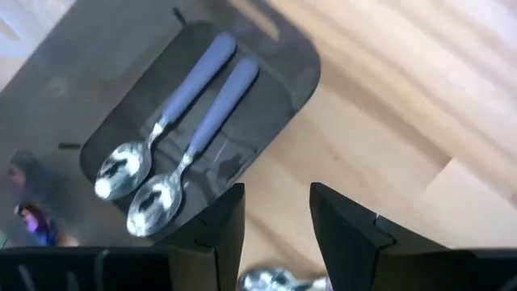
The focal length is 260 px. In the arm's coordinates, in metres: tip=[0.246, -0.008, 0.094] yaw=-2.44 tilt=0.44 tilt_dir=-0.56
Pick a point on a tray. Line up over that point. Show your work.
Tray: pixel (212, 167)
Going straight down, the gripper lands at: (287, 176)
Offset right in the image ≈ -0.063 m
Offset up in the image ≈ 0.006 m
Image right, in the arm's axes = (cos(yaw), sin(yaw)) = (cos(-2.44), sin(-2.44)) = (-0.764, -0.645)
Image up, in the arm's axes = (-sin(yaw), cos(yaw)) = (0.645, -0.764)
Move = offset right × image right + offset up × image up = -0.063 × (-0.764, -0.645) + 0.006 × (0.645, -0.764) = (0.052, 0.036) m
Goal = tip + move = (0.246, -0.008) + (0.052, 0.036) = (0.298, 0.028) m
Length of the move = √(0.052² + 0.036²) = 0.063 m
Lined up before moving (within 0.02 m)? 0.063 ≥ 0.02, so no
